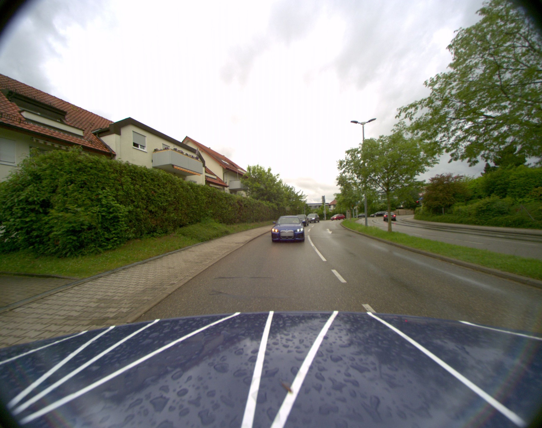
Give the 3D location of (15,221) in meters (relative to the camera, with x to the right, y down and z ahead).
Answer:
(-7.77, 0.16, 5.77)

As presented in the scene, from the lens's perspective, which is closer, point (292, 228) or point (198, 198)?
point (292, 228)

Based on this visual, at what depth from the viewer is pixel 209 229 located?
12.3 metres

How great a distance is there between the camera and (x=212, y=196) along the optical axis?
13.8 meters

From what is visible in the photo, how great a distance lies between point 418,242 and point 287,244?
20.0 feet

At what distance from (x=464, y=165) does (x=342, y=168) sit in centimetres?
722

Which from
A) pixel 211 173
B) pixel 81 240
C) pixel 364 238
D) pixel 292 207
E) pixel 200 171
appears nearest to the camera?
pixel 81 240

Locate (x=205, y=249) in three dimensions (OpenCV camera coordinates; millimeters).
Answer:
(-3131, 1570, 8896)

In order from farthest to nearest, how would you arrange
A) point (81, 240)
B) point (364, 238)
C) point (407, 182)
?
point (364, 238)
point (407, 182)
point (81, 240)

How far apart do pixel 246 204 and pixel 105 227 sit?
13.9 meters

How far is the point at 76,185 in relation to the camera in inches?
226

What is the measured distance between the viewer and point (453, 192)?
22.7 metres

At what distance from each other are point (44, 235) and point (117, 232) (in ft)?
5.69

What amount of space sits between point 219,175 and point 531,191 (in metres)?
32.2

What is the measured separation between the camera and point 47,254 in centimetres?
589

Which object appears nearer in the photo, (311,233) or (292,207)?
(311,233)

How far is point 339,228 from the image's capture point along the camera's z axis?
1974cm

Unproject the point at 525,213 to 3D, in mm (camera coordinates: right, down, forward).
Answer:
(19073, -218, 14321)

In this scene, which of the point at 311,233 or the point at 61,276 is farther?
the point at 311,233

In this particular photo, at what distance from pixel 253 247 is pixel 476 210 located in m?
20.6

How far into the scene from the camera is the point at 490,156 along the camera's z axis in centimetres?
477

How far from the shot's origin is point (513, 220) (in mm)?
13746

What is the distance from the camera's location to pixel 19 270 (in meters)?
5.62
